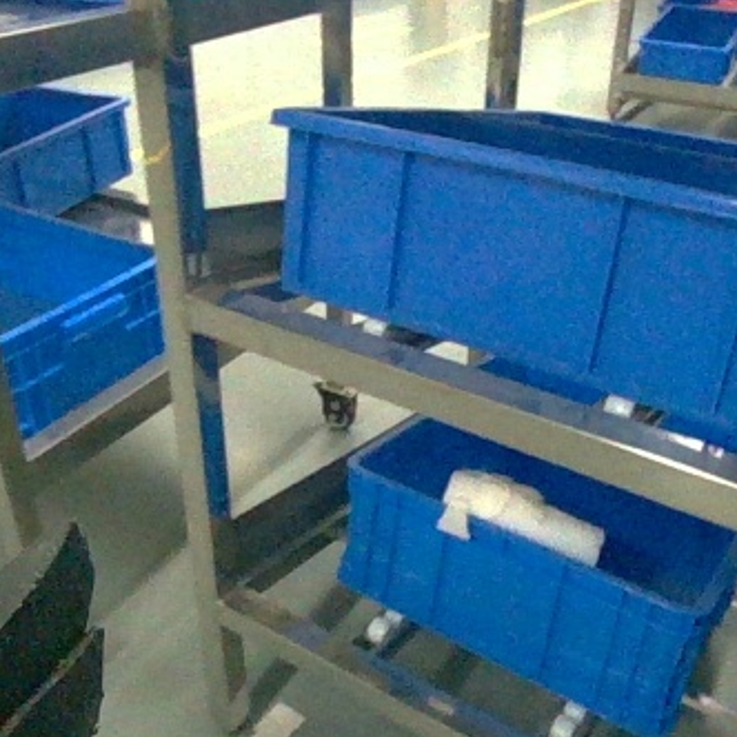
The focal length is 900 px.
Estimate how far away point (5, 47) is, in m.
0.927
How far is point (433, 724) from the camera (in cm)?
93.8
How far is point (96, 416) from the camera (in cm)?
119.9
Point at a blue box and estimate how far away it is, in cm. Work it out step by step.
Position in the image: (609, 633)
Opposite edges: (352, 481), (705, 643)
Span in the image = sqrt((705 - 352)^2 + (643 - 481)^2) = 388 px
Real span ≈ 41.5 cm
Depth = focal length * real span / span in the image = 900 * 41.5 / 388 = 96.3 cm
